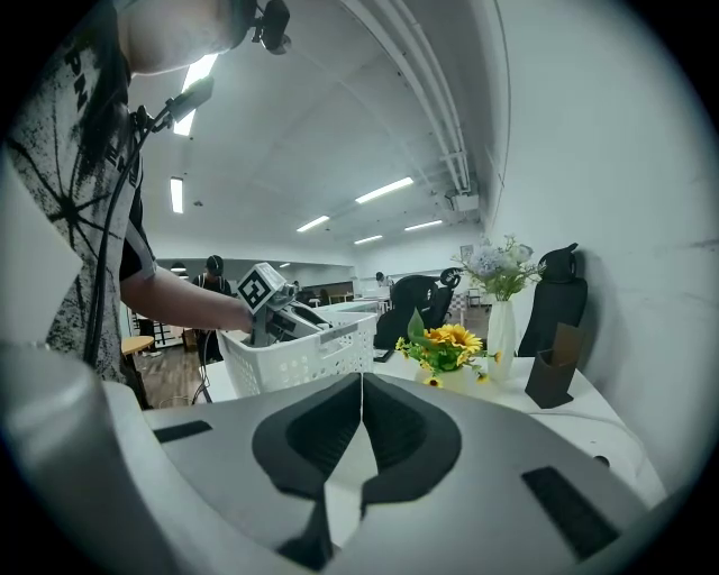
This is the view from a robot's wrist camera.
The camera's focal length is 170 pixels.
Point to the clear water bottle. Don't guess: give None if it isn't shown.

None

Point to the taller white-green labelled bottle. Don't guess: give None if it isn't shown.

None

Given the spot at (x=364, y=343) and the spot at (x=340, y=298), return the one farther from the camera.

the spot at (x=340, y=298)

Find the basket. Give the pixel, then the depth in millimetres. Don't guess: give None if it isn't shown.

(x=301, y=362), 201mm

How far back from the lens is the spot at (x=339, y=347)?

269mm

